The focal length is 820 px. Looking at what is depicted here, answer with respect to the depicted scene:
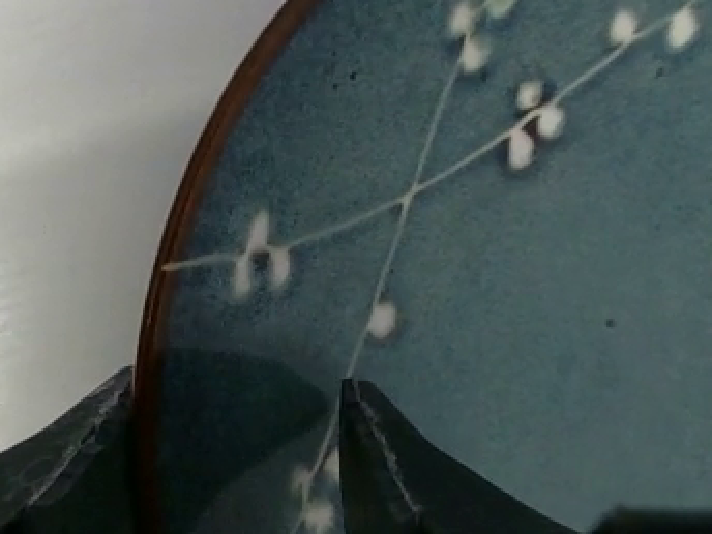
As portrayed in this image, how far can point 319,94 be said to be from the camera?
0.542 ft

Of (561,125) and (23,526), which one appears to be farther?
(561,125)

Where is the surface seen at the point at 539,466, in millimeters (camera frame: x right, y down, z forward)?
(44, 48, 200)

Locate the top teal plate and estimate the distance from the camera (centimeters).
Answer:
(547,253), 19.7 centimeters

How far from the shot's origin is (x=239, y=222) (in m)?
0.159

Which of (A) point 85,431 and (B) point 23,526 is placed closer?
(B) point 23,526

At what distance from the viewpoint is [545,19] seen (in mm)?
188

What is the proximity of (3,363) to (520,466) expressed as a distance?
12.3cm

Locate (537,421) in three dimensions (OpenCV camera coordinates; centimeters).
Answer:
(4.3, 3.7, 19.9)

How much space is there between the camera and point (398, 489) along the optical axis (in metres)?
0.091

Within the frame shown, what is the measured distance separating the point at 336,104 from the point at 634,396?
108 mm

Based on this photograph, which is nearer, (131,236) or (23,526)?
(23,526)

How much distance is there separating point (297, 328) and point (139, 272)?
0.138 feet

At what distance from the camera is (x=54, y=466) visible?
93 millimetres

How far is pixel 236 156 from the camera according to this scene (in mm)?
158

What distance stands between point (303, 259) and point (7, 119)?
0.071 m

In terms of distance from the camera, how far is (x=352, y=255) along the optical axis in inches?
6.76

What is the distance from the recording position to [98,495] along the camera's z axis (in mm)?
102
